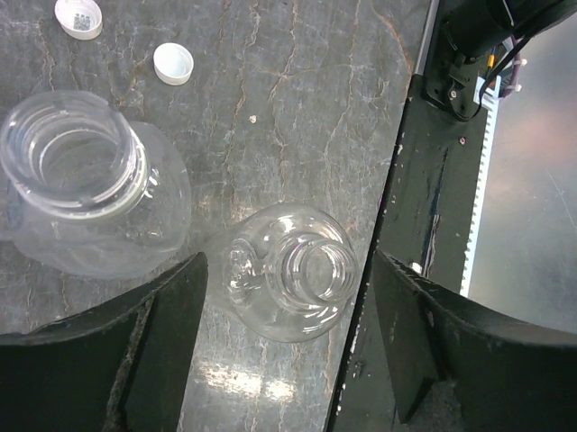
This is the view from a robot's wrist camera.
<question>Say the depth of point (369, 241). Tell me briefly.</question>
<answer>In camera coordinates, point (369, 241) has a depth of 35.0 cm.</answer>
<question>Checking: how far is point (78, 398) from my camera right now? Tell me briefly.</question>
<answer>Looking through the camera, point (78, 398) is about 6.7 cm away.</answer>
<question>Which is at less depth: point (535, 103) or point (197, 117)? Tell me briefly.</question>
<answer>Of point (535, 103) and point (197, 117), the one in front from the camera's view is point (197, 117).</answer>
